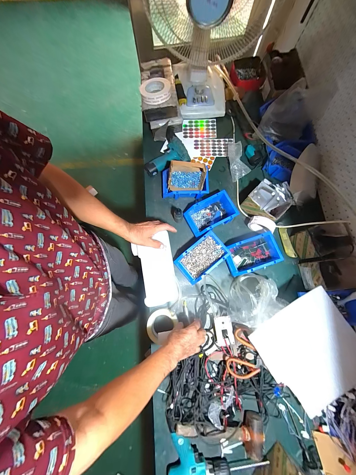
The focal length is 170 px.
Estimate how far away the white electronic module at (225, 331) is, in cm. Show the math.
Edges: (221, 316), (227, 346)
Real size ≈ 10.6 cm
Apparent size = √((227 - 221)² + (346 - 316)²) = 31 px
Depth = focal length × real size / apparent size = 170 × 10.6 / 31 = 58.1 cm
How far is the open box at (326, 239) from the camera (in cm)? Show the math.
Edges: (291, 244), (354, 239)
Real size ≈ 23.3 cm
Apparent size = √((354 - 291)² + (244 - 239)²) = 63 px
Depth = focal length × real size / apparent size = 170 × 23.3 / 63 = 62.9 cm
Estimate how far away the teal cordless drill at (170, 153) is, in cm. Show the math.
Edges: (144, 167), (187, 150)
Real size ≈ 20.5 cm
Apparent size = √((187 - 144)² + (167 - 150)²) = 46 px
Depth = focal length × real size / apparent size = 170 × 20.5 / 46 = 75.8 cm
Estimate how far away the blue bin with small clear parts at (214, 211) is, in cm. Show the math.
Edges: (188, 224), (232, 202)
Real size ≈ 19.9 cm
Apparent size = √((232 - 188)² + (224 - 202)²) = 49 px
Depth = focal length × real size / apparent size = 170 × 19.9 / 49 = 69.0 cm
